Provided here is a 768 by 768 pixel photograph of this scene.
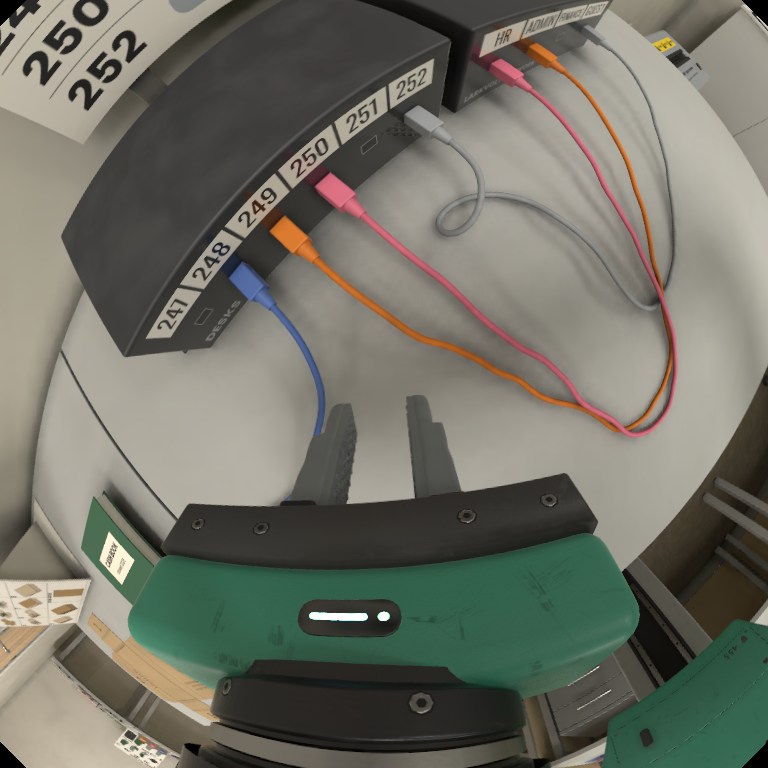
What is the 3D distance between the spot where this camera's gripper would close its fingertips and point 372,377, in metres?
0.07

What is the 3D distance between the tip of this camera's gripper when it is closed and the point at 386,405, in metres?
0.07

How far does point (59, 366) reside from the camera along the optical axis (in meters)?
0.26

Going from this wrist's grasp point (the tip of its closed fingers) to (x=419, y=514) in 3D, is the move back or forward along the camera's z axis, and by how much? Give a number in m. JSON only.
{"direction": "back", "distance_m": 0.094}

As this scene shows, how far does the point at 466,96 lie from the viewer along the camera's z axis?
176 mm

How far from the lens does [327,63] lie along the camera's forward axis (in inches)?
4.25

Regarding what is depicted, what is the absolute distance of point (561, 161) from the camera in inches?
7.73

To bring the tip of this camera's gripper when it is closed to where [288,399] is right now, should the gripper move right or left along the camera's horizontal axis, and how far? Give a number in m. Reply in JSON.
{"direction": "left", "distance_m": 0.073}

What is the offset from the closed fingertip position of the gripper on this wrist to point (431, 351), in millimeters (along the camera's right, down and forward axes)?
(36, -40, 65)

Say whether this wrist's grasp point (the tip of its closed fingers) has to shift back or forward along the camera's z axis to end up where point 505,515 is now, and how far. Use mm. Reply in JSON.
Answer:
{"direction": "back", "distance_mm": 100}

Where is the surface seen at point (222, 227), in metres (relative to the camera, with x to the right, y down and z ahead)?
(-0.083, -0.081, 0.135)

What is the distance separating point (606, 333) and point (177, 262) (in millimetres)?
306

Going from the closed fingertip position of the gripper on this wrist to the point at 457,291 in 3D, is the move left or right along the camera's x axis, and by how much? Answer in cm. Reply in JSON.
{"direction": "right", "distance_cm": 4.8}

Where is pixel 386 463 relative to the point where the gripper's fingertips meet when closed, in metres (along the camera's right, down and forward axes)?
(0.004, 0.046, 0.080)

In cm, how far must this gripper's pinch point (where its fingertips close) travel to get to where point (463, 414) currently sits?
9.4

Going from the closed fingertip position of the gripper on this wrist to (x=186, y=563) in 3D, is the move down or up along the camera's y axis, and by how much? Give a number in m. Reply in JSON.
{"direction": "down", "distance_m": 0.027}

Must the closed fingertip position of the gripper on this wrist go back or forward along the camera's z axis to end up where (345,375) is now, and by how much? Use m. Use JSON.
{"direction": "forward", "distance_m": 0.071}

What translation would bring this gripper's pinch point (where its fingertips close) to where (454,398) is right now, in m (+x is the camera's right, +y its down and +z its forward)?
(0.054, -0.006, 0.069)

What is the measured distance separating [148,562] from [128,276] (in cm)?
29.8

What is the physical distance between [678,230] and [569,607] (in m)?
0.36
